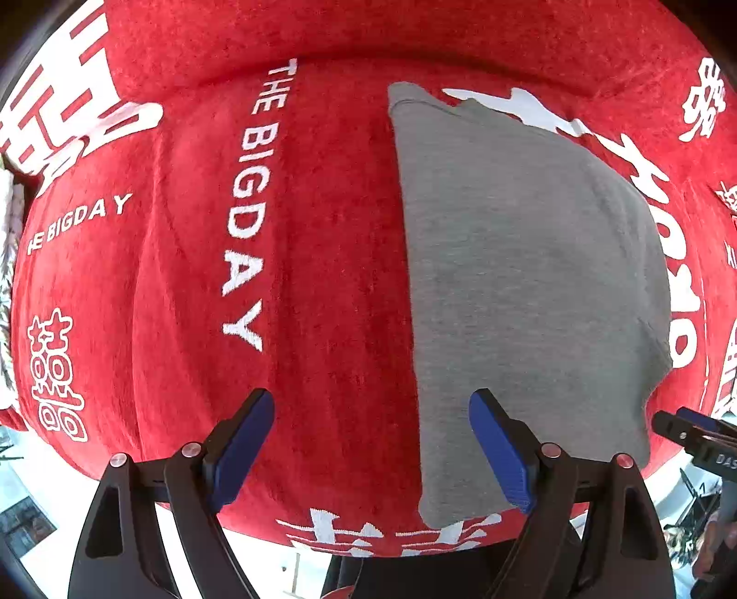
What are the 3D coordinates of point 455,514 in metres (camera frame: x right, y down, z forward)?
(0.050, 0.115, 0.128)

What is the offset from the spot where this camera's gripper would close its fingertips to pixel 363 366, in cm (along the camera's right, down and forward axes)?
(-0.2, -0.3, 3.8)

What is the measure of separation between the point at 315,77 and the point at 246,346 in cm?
25.0

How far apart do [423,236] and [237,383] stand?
147mm

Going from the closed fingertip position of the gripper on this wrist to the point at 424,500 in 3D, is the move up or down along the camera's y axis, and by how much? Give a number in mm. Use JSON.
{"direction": "down", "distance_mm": 71}

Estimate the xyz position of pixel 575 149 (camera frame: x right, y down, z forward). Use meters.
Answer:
(0.159, -0.127, 0.147)

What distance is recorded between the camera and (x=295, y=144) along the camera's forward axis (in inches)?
7.33

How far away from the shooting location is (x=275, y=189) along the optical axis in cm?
18.1

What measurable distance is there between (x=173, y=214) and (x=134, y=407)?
182 millimetres

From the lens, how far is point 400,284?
0.564 ft

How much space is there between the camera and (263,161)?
18.5 centimetres

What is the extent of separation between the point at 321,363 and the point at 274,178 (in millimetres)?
136

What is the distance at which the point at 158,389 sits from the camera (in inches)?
7.15

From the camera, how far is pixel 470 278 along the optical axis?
13.1 centimetres

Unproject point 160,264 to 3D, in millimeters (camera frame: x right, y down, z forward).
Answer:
(-170, -41, 185)

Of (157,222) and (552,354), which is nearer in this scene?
(552,354)

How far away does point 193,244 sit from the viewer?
18.2 centimetres

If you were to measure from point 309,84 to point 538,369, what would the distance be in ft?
0.951

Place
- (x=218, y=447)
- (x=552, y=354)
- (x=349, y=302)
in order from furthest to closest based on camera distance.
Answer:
1. (x=349, y=302)
2. (x=552, y=354)
3. (x=218, y=447)

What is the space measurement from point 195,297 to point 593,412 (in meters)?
0.277

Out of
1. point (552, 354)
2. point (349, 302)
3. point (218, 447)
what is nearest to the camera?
point (218, 447)

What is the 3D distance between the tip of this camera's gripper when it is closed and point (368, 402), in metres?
0.042

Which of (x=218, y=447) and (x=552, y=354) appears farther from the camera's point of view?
(x=552, y=354)

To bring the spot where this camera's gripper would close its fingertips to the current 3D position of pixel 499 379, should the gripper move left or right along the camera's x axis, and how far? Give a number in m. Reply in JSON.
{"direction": "right", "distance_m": 0.064}

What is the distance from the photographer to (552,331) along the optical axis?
12.6cm

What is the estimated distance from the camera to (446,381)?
0.426 ft

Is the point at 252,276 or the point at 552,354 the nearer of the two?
the point at 552,354
